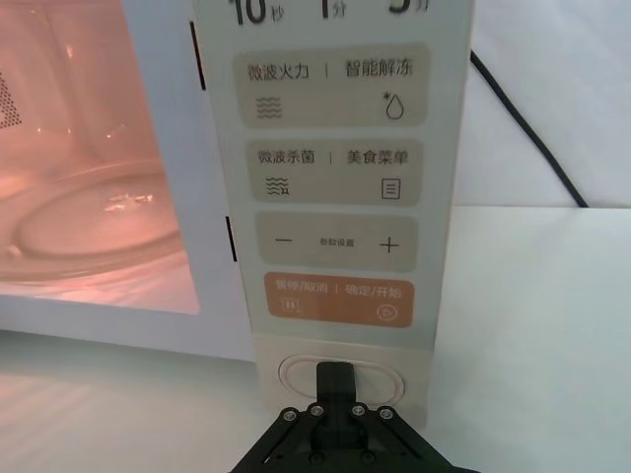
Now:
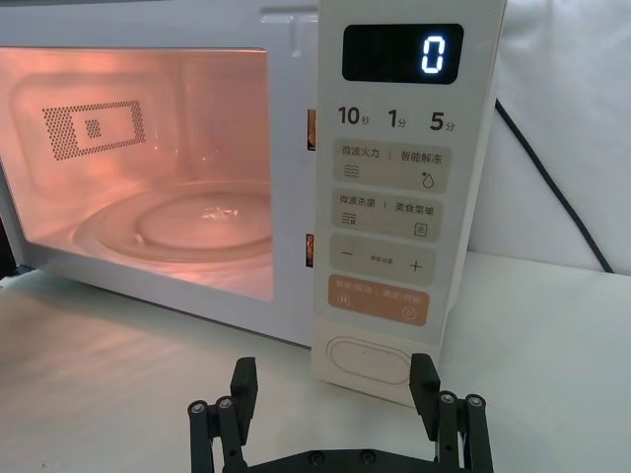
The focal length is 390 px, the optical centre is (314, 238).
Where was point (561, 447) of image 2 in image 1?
[591, 440]
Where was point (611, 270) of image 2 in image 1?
[586, 204]
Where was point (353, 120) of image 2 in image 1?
[257, 17]
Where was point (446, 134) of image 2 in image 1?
[416, 18]
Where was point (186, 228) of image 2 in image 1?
[84, 227]
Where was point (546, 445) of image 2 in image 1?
[573, 440]
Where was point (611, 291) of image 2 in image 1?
[592, 228]
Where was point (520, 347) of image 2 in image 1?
[512, 312]
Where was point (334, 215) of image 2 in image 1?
[255, 184]
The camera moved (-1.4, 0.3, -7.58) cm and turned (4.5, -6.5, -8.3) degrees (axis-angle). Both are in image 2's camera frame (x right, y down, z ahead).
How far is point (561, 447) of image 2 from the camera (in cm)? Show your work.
Same point in image 1: (591, 440)
Lens distortion: small
With the camera's turn undone = (591, 440) rotated by (-4.5, 6.5, 8.3) degrees = (640, 550)
Parallax in y = 550 - 447 = 103 px
Pixels from centre = 550 - 238 = 312 px
Depth = (focal length × move down - pixels from centre × move ahead) / parallax = (390 × 0.3 - 312 × (-7.58)) / 103 = (117 - (-2364.96)) / 103 = 2481.96 / 103 = 24.1 cm
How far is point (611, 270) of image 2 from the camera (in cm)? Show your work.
Same point in image 1: (586, 204)
Lens distortion: small
With the camera's turn undone = (586, 204) rotated by (-4.5, 6.5, 8.3) degrees = (658, 280)
Parallax in x = 658 - 611 = 47 px
Pixels from centre = 658 - 314 = 344 px
Depth = (focal length × move right - pixels from centre × move ahead) / parallax = (390 × (-1.4) - 344 × (-7.58)) / 47 = (-546 - (-2607.52)) / 47 = 2061.52 / 47 = 43.9 cm
